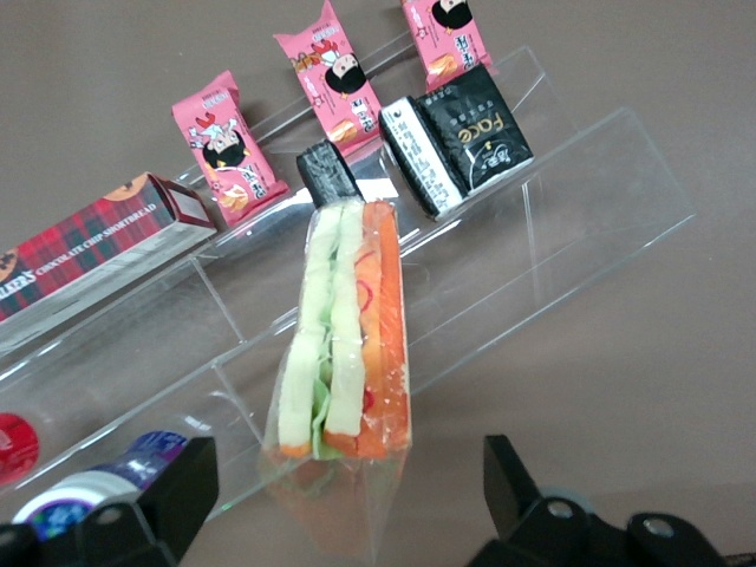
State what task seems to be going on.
A gripper seems to be picking up or placing a wrapped sandwich at a clear plastic display rack of snacks.
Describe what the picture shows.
A two-fingered black gripper is near a clear plastic rack holding pink snack packets, black packages, a red plaid box and a bottle, with a wrapped sandwich in front.
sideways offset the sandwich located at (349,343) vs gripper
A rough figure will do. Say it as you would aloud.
Left: five millimetres.
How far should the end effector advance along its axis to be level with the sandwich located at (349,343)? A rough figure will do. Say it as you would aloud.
Forty millimetres.
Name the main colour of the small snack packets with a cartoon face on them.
Pink
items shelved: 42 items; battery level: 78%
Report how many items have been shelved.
42 items
